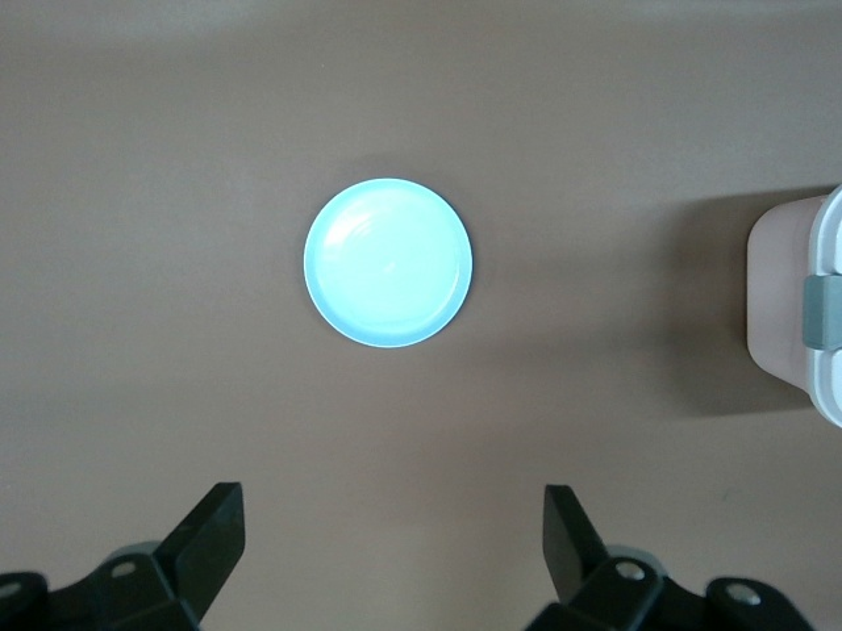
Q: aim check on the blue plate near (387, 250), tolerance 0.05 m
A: No
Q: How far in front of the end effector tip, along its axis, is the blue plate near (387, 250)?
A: 0.419 m
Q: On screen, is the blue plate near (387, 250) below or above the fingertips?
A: Above
